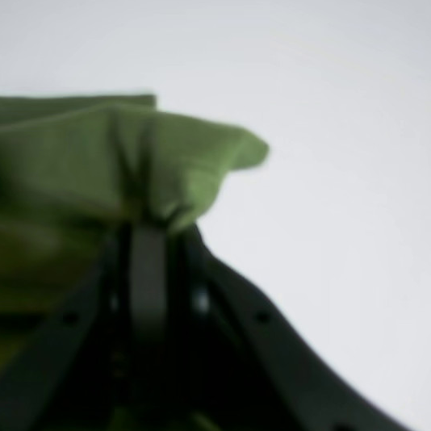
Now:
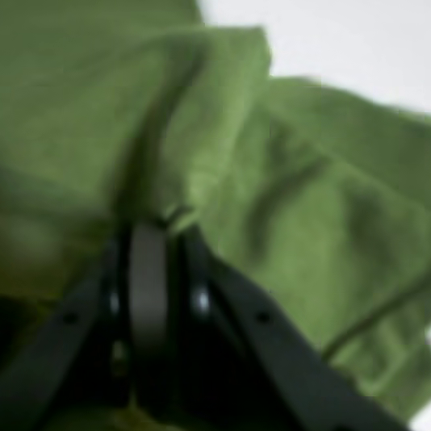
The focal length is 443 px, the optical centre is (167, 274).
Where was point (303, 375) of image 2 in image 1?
on the gripper
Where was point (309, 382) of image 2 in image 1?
on the gripper
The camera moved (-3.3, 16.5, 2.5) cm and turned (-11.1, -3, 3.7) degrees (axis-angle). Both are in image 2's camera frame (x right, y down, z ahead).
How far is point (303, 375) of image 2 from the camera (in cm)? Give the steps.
Same point in image 1: it moves with the camera, so can't triangulate
Estimated depth ≈ 6.7 cm
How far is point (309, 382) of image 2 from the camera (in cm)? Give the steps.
Same point in image 1: it moves with the camera, so can't triangulate
Estimated depth ≈ 6.6 cm
